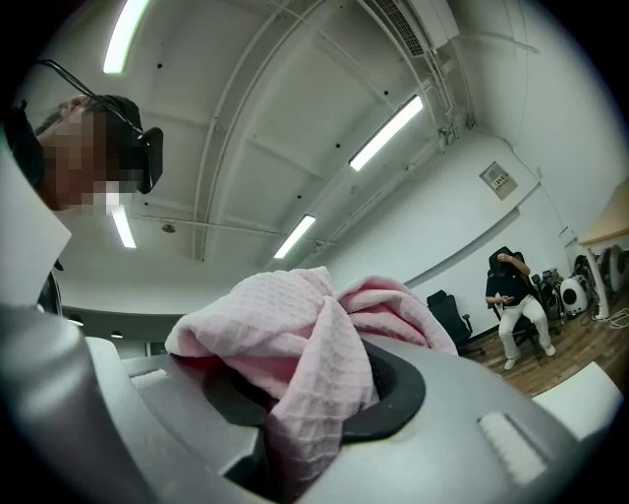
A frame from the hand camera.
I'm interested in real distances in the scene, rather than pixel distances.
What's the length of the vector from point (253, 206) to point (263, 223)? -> I get 0.51 meters.
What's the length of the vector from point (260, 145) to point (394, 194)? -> I get 2.53 meters.
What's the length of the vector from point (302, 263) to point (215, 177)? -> I get 3.02 meters.
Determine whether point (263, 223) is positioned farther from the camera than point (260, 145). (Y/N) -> Y
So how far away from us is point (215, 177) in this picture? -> I'd say 1.68 meters.
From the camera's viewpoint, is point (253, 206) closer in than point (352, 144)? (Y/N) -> N
